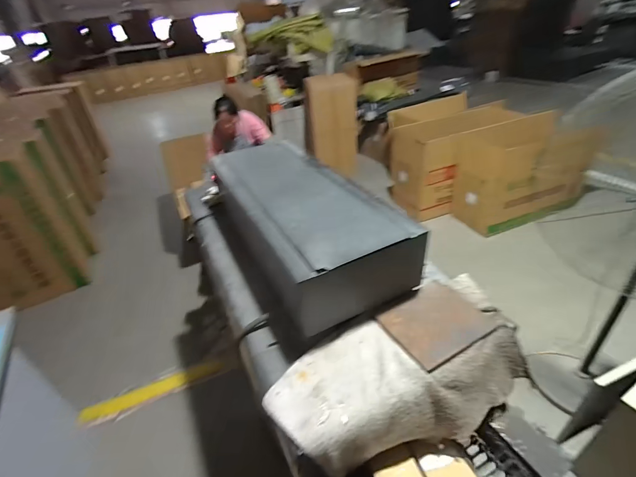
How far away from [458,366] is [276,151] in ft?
2.909

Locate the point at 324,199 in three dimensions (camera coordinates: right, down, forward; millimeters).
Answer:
(18, -107, 913)

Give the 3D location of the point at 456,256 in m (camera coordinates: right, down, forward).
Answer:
(1.053, 0.139, 2.514)

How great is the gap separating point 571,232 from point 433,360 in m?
1.392

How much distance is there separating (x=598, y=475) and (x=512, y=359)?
0.707 metres

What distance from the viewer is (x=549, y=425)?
4.767ft

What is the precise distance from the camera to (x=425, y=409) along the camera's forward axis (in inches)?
24.28

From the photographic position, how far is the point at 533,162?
7.504ft

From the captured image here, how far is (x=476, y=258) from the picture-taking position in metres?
2.465

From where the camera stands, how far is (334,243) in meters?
0.714

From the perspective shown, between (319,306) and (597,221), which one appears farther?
(597,221)

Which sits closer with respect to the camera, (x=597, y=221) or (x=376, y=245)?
(x=376, y=245)

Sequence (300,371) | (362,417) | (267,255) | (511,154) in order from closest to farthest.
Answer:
(362,417) < (300,371) < (267,255) < (511,154)

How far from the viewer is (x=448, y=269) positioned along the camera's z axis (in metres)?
2.560

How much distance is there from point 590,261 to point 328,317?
1.457 meters

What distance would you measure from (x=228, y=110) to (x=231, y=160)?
1.665 metres

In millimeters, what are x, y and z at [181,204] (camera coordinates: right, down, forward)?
(-884, -222, 2149)

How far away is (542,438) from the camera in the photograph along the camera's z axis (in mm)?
784

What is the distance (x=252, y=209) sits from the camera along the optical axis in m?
0.872

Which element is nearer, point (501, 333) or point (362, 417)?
point (362, 417)

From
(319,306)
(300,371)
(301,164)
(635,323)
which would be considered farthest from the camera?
(635,323)

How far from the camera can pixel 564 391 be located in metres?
1.525

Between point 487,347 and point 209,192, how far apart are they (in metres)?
1.075
